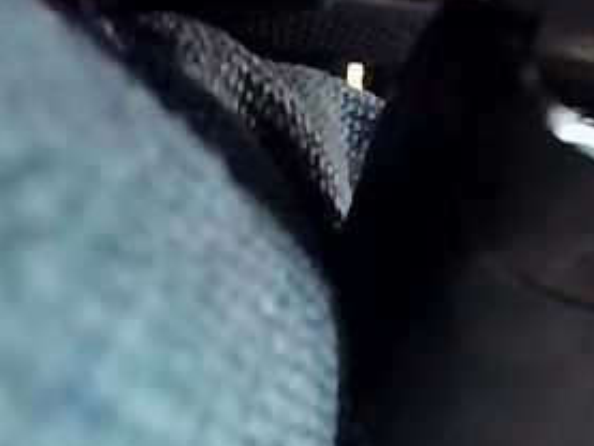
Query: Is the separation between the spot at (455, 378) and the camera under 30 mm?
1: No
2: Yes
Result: 1
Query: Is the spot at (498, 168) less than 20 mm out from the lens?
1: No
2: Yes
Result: 1
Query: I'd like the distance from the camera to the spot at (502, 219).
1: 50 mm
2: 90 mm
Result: 1
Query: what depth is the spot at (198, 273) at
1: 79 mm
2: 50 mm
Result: 2
